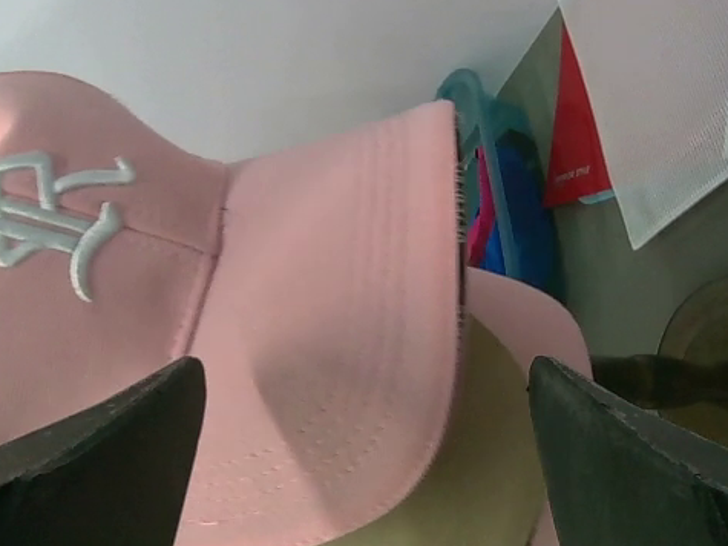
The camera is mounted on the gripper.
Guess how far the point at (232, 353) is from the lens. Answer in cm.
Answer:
around 18.5 centimeters
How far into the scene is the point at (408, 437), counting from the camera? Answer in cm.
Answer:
around 16.0 centimeters
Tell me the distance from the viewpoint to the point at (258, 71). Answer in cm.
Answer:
around 73.3 centimeters
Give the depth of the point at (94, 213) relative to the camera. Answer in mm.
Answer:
around 188 millimeters
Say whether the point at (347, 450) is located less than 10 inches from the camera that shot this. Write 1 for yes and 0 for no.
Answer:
1
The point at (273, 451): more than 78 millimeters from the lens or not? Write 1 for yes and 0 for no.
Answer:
1
